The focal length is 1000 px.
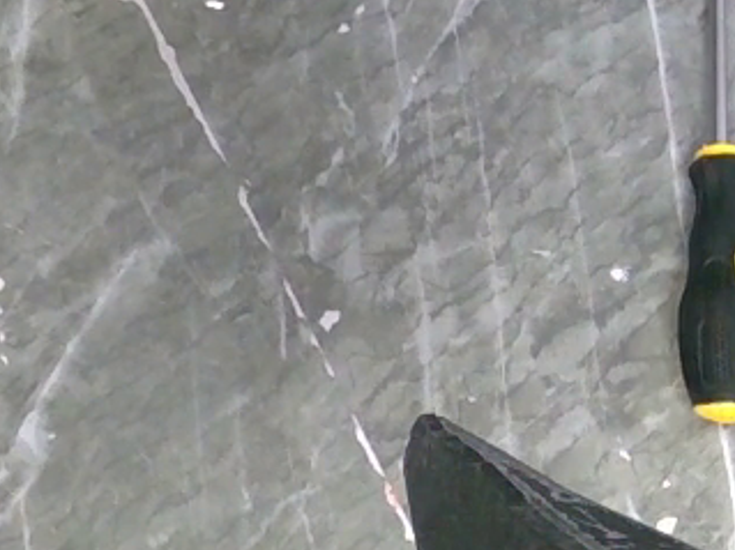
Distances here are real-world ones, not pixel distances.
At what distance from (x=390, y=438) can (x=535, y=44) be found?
0.17 m

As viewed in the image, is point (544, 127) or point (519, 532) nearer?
point (519, 532)

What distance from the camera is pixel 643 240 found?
1.351ft

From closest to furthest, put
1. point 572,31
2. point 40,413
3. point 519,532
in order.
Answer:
point 519,532
point 40,413
point 572,31

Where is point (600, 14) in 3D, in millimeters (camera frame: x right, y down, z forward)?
(91, -105, 433)

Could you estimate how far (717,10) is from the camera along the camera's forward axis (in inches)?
17.11

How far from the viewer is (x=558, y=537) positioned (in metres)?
0.10

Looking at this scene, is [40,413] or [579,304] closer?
[40,413]

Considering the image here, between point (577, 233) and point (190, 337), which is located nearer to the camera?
point (190, 337)

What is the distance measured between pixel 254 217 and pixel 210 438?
0.288ft

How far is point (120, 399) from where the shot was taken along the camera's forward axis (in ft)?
1.20

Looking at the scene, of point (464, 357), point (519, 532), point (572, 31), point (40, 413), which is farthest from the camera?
point (572, 31)

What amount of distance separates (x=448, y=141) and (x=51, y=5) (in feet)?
0.56

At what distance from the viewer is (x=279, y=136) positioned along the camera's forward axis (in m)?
0.40

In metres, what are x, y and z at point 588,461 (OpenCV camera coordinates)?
(0.079, 0.069, 0.387)

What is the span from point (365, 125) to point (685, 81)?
0.13 m

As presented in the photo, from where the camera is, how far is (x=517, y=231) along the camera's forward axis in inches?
15.95

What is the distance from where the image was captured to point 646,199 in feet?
1.37

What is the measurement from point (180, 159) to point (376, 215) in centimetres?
8.0

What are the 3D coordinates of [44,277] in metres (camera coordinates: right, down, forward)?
(-0.125, 0.001, 0.372)

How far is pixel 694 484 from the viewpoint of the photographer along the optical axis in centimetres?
39.1

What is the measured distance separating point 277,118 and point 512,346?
0.13m

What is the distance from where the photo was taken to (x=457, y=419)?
38.3cm
